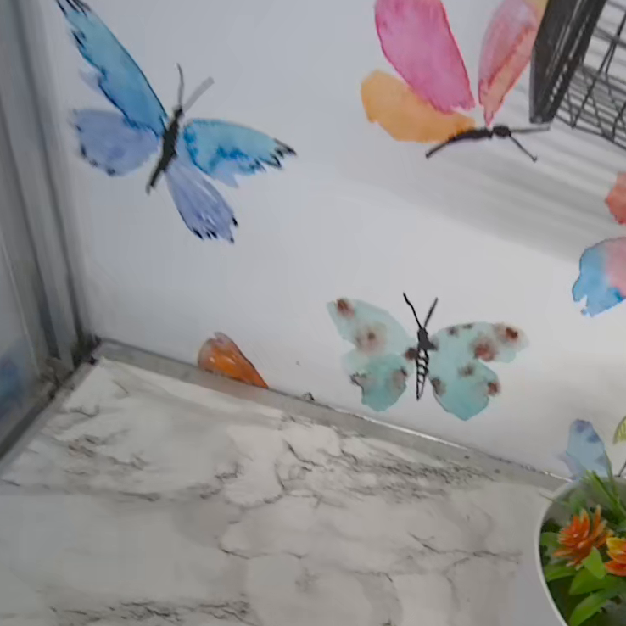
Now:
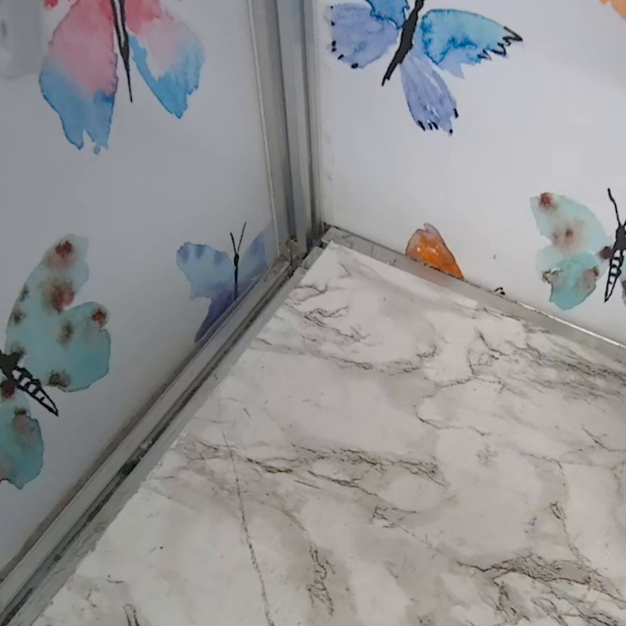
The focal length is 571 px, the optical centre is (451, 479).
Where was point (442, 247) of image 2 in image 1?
[238, 356]
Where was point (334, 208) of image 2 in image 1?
[105, 320]
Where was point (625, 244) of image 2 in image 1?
[428, 345]
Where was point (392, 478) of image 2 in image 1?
out of view
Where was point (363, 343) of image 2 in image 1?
[147, 471]
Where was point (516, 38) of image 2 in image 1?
[288, 151]
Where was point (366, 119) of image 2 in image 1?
[132, 227]
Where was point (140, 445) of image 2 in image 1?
out of view
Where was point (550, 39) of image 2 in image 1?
[323, 153]
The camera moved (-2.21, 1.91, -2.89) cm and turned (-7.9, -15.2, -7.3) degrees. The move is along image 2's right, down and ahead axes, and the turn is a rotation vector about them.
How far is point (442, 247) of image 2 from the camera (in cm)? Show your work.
Match in image 1: (238, 356)
Lens distortion: small, but non-square pixels can throw off triangulation
Estimated depth ~ 50.9 cm
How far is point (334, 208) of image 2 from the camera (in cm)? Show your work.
Match in image 1: (105, 320)
Lens distortion: small, but non-square pixels can throw off triangulation
Estimated depth ~ 52.2 cm
